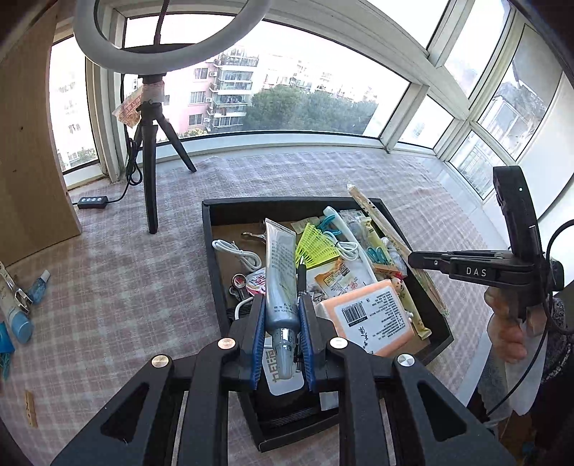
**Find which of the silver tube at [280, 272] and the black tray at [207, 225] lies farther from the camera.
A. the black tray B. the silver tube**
A.

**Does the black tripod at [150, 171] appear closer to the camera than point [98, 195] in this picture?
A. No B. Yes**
B.

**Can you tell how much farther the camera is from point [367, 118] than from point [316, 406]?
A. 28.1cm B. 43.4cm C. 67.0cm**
B.

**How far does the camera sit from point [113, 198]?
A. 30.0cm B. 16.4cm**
A.

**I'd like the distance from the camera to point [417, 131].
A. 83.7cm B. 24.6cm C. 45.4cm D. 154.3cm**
A.

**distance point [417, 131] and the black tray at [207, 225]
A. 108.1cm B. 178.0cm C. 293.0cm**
A.

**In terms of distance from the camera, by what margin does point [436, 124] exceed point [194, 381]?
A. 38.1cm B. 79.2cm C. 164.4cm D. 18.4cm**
B.

